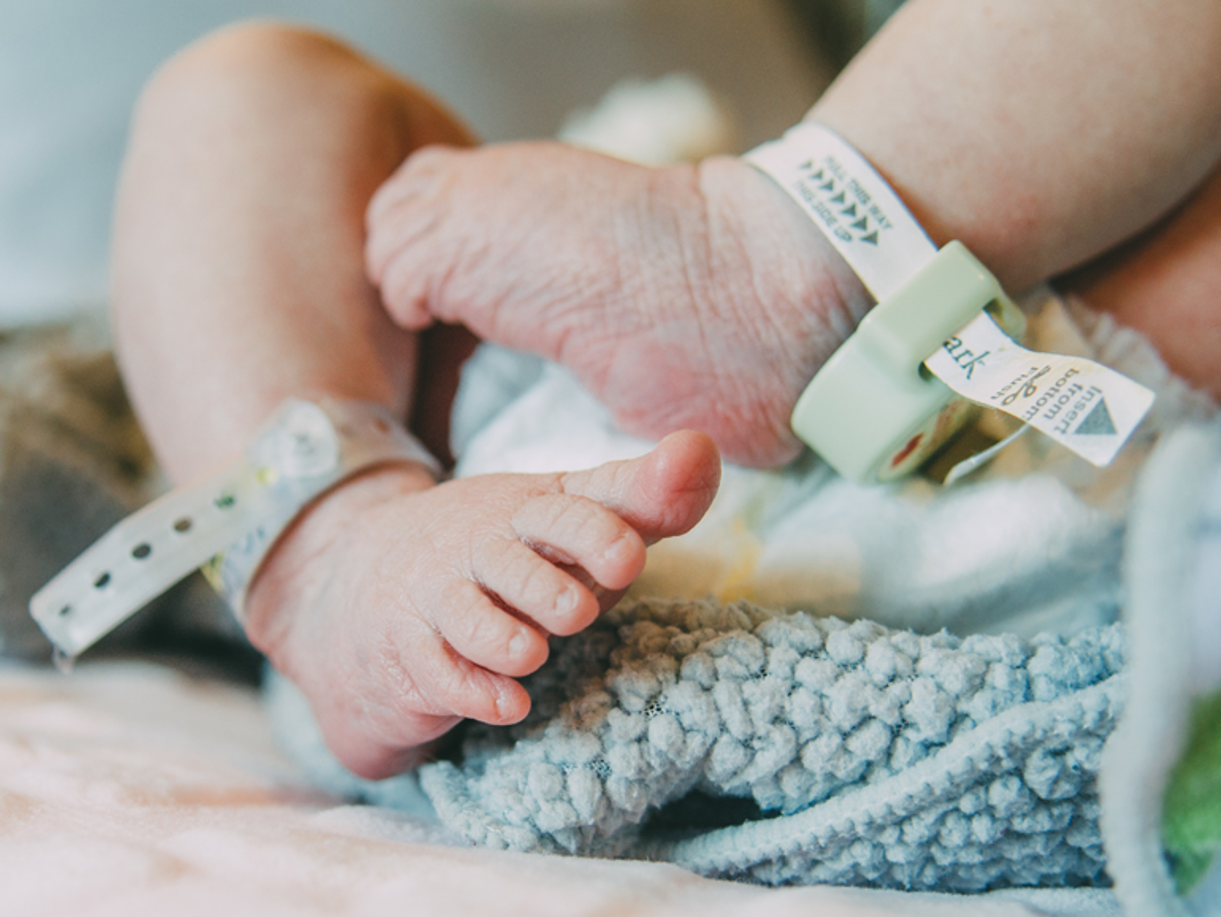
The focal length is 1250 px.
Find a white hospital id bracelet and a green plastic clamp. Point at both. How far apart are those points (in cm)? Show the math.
White hospital id bracelet: pixel (219, 517), depth ~ 17.1 cm
Green plastic clamp: pixel (893, 376), depth ~ 15.0 cm
Gap in the image plane ~ 8.7 cm
Depth gap = 17.1 - 15.0 = 2.1 cm
Straight-line distance = sqrt(gap in the image plane**2 + depth gap**2) = sqrt(8.7**2 + 2.1**2) = 8.9 cm
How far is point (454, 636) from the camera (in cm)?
13.3
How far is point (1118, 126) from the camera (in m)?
0.154
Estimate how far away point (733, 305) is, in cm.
16.1
